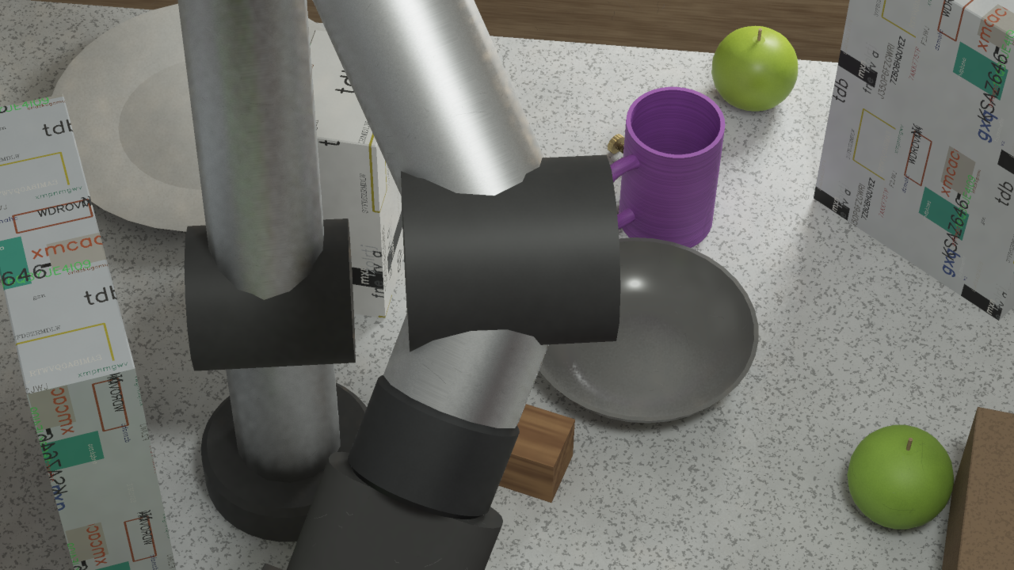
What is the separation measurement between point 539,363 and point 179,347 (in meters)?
0.527

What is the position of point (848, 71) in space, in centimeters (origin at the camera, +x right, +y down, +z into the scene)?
(22.4, -14.0, 138.8)

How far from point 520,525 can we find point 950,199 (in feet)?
1.170

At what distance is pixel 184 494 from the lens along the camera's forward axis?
1328 millimetres

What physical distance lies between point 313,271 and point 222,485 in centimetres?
19.2

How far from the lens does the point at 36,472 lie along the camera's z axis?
1.337 meters

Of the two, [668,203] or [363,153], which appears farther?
[668,203]

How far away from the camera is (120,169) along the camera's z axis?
1.492 metres

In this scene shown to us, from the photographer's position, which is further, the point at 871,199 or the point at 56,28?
the point at 56,28

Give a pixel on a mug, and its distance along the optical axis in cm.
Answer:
[668, 180], 140.4 cm

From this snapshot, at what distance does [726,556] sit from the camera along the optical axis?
1303 mm

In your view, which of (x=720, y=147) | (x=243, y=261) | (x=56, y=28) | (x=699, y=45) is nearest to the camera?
(x=243, y=261)

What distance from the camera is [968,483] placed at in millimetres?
1233

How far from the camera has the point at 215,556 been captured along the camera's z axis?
1299mm

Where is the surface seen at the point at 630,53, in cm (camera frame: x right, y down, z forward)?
(9.2, -17.3, 158.5)

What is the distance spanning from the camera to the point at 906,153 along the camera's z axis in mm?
1393

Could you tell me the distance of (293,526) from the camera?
1.289m

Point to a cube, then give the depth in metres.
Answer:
(539, 454), 1.303 metres

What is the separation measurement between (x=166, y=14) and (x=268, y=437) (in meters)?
0.453
